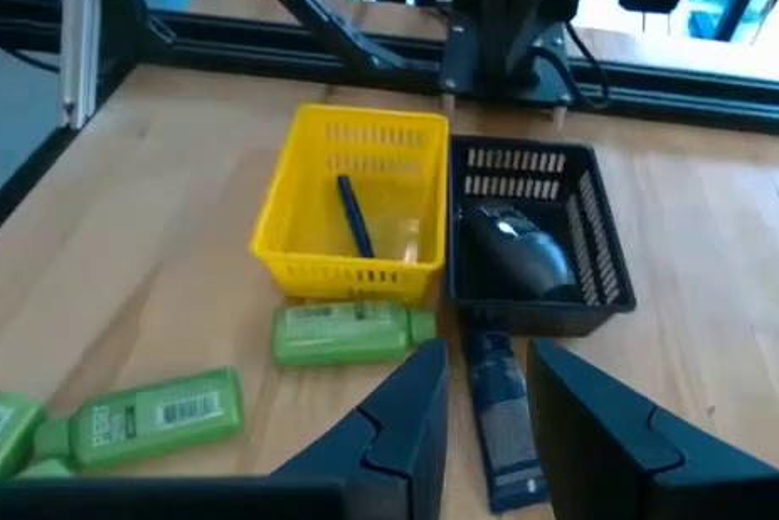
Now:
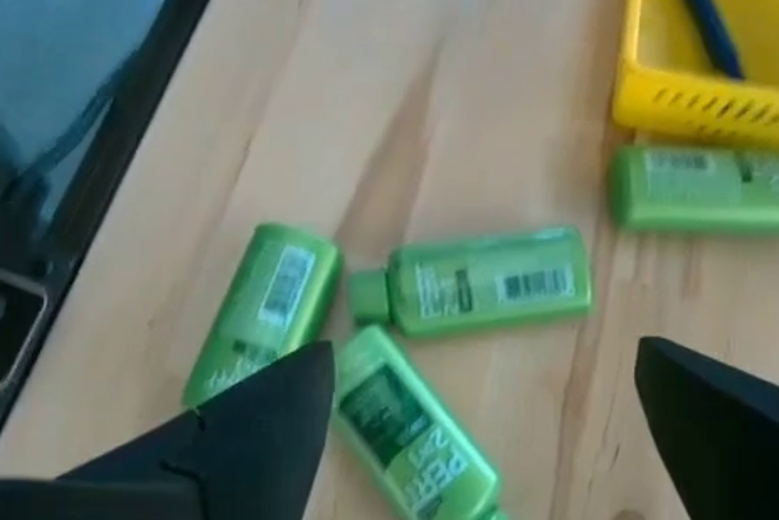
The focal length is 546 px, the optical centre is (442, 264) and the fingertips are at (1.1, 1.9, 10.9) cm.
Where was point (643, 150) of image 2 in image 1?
[288, 308]
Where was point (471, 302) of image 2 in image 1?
[135, 429]
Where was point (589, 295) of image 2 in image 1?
[236, 413]
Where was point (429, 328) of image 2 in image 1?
[102, 456]
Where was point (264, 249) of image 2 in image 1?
out of view
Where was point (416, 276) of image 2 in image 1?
[92, 415]
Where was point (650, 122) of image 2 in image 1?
[301, 289]
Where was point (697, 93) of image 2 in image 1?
[311, 265]
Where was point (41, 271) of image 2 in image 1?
out of view
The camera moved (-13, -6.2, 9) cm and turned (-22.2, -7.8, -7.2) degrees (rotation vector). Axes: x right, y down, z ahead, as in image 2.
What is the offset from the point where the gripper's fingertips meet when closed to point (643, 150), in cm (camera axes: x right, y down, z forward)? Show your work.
In image 1: (288, 308)
Lens distortion: small
Corrected for the turn = (288, 308) rotated by (22.2, 7.8, 7.2) degrees = (370, 77)
Parallax in x = 370 − 643 = -273 px
Pixels from centre = 370 − 442 = -72 px
Depth = (focal length × move right − pixels from centre × move ahead) / parallax = (546 × (-13) − (-72) × 9) / (-273) = (-7098 − (-648)) / (-273) = -6450 / (-273) = 23.6 cm
Right of the camera = (x − centre x) × depth / focal length = (643 − 442) × 23.6 / 546 = 8.7 cm
Down from the camera = (y − centre y) × depth / focal length = (150 − 264) × 23.6 / 546 = -4.9 cm
Offset = (right, down, depth) − fingertips = (8.7, -4.9, 23.6) − (1.1, 1.9, 10.9) = (7.6, -6.8, 12.7) cm
Is that point where the fingertips would close? no
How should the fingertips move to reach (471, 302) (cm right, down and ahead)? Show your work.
In image 1: (135, 429)
Lens distortion: small
Corrected for the turn = (135, 429) rotated by (22.2, 7.8, 7.2) degrees = (229, 178)
Parallax in x = 229 − 471 = -242 px
Pixels from centre = 229 − 442 = -213 px
Depth = (focal length × move right − pixels from centre × move ahead) / parallax = (546 × (-13) − (-213) × 9) / (-242) = (-7098 − (-1917)) / (-242) = -5181 / (-242) = 21.4 cm
Right of the camera = (x − centre x) × depth / focal length = (471 − 442) × 21.4 / 546 = 1.1 cm
Down from the camera = (y − centre y) × depth / focal length = (302 − 264) × 21.4 / 546 = 1.5 cm
Offset = (right, down, depth) − fingertips = (1.1, 1.5, 21.4) − (1.1, 1.9, 10.9) = (0.0, -0.4, 10.5) cm
Is that point where the fingertips would close? no
